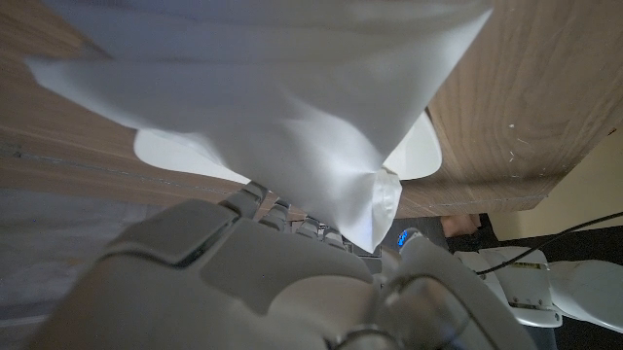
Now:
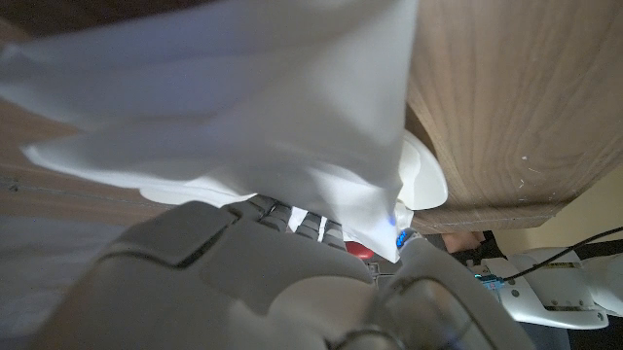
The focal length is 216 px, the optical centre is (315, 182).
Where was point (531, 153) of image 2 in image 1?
[517, 120]
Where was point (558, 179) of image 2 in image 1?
[547, 152]
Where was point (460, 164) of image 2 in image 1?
[450, 132]
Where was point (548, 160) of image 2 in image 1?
[535, 129]
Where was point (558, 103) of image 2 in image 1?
[540, 61]
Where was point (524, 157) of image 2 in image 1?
[511, 125]
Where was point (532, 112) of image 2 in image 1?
[516, 71]
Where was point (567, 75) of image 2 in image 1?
[546, 28]
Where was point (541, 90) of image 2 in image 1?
[522, 46]
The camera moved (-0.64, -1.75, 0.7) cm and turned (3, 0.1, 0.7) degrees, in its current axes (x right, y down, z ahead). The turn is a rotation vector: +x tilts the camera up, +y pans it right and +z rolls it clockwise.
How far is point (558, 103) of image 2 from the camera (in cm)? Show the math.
Match in image 1: (540, 61)
Lens distortion: small, but non-square pixels can throw off triangulation
Estimated depth ≈ 11.3 cm
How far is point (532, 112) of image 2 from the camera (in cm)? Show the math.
Match in image 1: (516, 71)
Lens distortion: small, but non-square pixels can throw off triangulation
Estimated depth ≈ 11.9 cm
